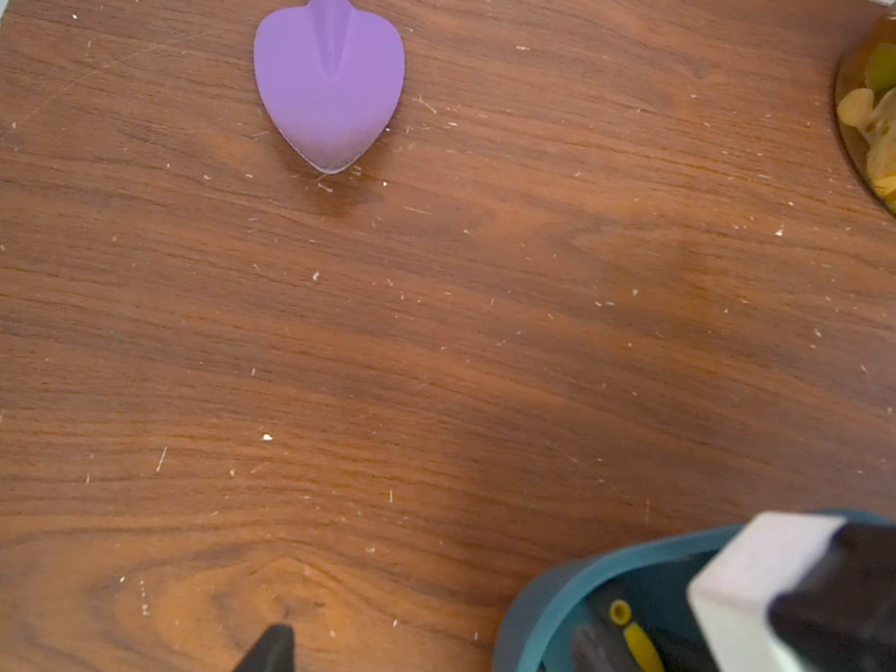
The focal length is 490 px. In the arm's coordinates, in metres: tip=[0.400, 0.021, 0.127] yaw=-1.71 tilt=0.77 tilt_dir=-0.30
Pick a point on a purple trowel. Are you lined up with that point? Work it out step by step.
Purple trowel: at (327, 77)
Going straight down, the gripper lands at: (387, 572)
Gap right in the image ≈ -0.035 m
Gap up in the image ≈ 0.212 m
Image right, in the arm's axes = (cos(yaw), sin(yaw)) = (cos(-1.71), sin(-1.71)) = (-0.139, -0.990)
Image up, in the arm's axes = (-sin(yaw), cos(yaw)) = (0.990, -0.139)
Move = gap right × image right + gap up × image up = -0.035 × (-0.139, -0.990) + 0.212 × (0.990, -0.139) = (0.215, 0.005) m
Target = tip + move = (0.400, 0.021) + (0.215, 0.005) = (0.615, 0.026) m
Length of the move = √(0.215² + 0.005²) = 0.215 m
Lined up (within 0.02 m)? 0.215 ≥ 0.02, so no
